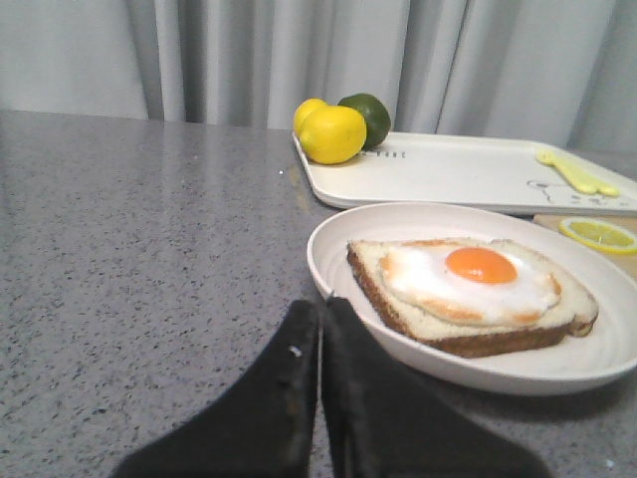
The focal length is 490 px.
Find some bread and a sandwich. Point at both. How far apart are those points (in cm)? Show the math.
Bread: at (571, 316), depth ~ 27.0 cm
Sandwich: at (465, 296), depth ~ 26.4 cm
Difference in the image plane ~ 6.1 cm
Depth difference = 27.0 - 26.4 = 0.6 cm
Distance = sqrt(difference in the image plane**2 + depth difference**2) = sqrt(6.1**2 + 0.6**2) = 6.1 cm
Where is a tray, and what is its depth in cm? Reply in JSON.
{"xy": [485, 173], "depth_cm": 57.8}
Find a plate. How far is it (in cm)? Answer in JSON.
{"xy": [573, 365], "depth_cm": 25.4}
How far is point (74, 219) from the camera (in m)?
0.36
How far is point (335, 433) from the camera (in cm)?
8.9
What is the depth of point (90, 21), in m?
0.62
